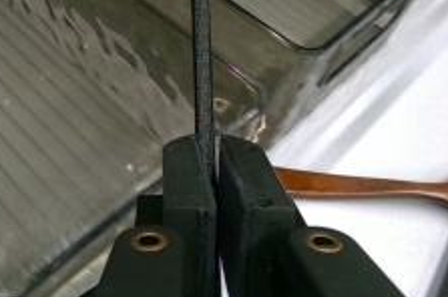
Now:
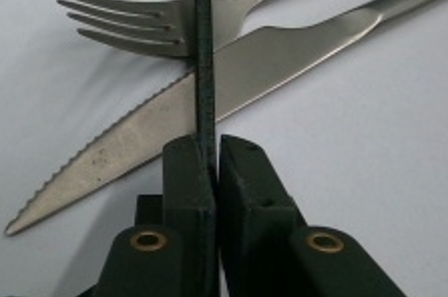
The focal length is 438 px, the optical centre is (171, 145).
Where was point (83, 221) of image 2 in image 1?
out of view
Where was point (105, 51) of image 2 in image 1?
out of view
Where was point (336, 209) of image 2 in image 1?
out of view
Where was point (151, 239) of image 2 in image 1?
on the gripper
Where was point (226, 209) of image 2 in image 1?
on the gripper
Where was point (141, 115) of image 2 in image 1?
out of view
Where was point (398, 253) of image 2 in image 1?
out of view
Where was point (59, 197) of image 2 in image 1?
out of view
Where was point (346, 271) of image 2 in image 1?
on the gripper
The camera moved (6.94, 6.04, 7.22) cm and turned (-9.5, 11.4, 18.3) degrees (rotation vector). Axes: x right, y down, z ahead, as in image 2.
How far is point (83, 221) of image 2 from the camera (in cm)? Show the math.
In image 1: out of view, so can't triangulate
Depth ≈ 10.9 cm
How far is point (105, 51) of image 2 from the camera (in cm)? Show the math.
In image 1: out of view, so can't triangulate
Depth ≈ 13.4 cm
